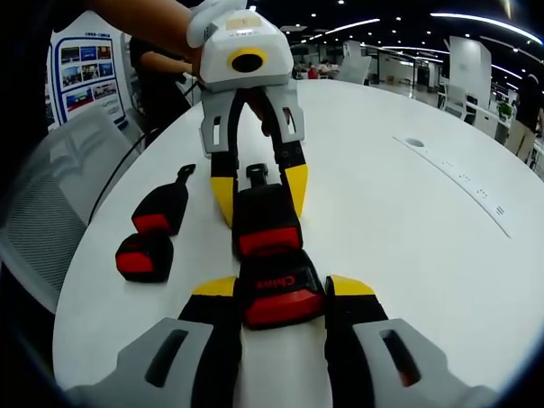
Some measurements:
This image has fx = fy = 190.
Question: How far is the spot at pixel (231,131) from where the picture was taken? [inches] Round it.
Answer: About 6 in from the camera.

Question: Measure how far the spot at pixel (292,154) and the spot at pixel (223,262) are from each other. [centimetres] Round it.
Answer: 11 cm

